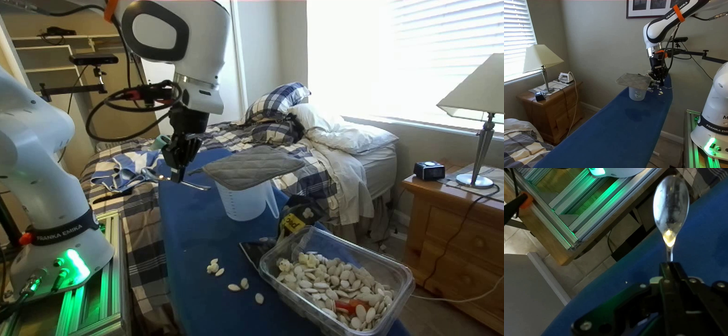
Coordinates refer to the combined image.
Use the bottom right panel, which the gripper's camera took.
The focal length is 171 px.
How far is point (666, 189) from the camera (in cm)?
16.2
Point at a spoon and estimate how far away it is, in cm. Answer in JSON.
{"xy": [671, 205], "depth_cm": 16.3}
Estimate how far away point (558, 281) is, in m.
1.210
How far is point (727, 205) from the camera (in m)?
0.305
